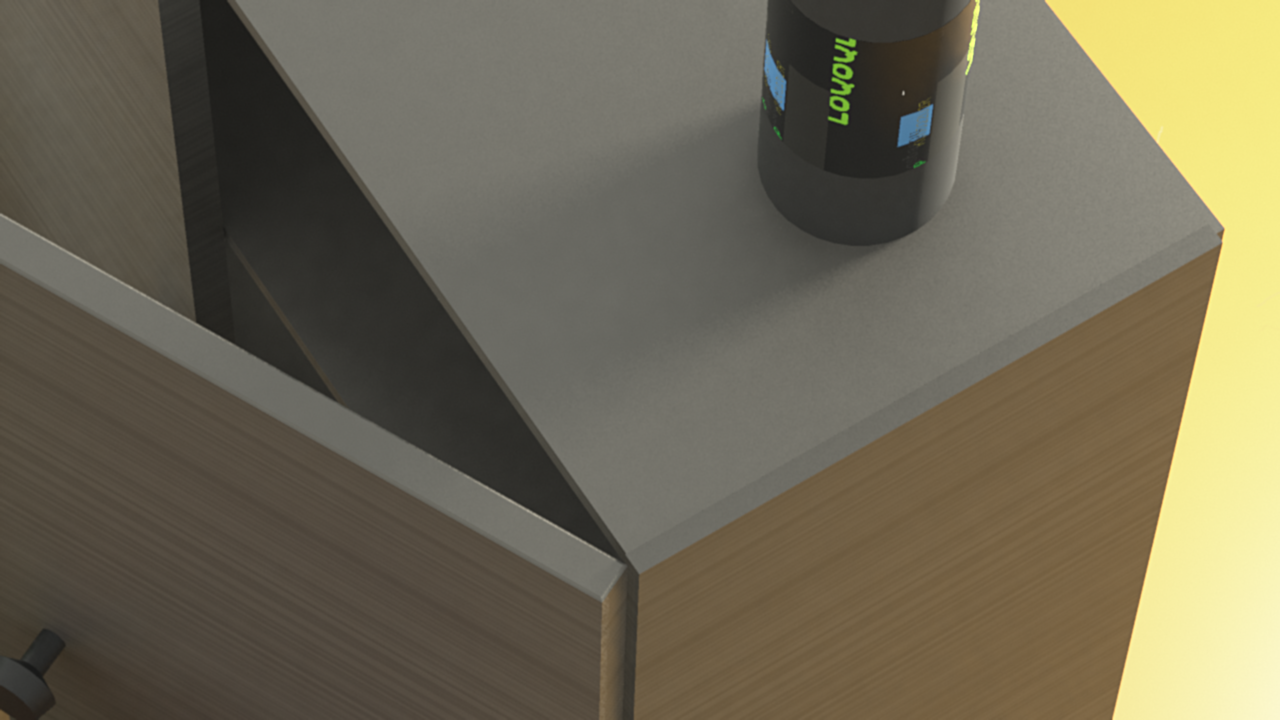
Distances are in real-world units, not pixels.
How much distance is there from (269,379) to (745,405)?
0.14 metres

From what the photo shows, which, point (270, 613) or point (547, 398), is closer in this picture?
point (547, 398)

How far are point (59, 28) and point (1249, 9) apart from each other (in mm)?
656

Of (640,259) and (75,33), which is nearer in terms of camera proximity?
(640,259)

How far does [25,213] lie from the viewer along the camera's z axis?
6.523 ft

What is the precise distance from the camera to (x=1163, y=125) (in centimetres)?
222.0

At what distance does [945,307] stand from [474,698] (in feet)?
0.65

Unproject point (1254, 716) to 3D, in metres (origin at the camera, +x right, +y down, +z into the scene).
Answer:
(0.243, 0.141, 2.092)

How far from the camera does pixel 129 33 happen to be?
1688mm

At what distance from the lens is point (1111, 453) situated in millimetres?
1663

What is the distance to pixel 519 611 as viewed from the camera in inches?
61.26

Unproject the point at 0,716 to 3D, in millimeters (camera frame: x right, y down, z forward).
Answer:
(-252, 140, 2083)

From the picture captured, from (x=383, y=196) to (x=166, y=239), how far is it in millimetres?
229

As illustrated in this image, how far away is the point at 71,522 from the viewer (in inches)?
67.14

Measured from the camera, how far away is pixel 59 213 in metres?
1.93

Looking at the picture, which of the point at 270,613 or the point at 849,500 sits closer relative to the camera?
the point at 849,500

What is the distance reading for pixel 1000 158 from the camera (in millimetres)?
1588

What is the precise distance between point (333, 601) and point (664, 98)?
0.19m

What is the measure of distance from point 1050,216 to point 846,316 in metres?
0.07

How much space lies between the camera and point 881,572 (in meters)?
1.63

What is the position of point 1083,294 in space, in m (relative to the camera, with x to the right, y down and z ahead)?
(0.131, -0.019, 1.566)
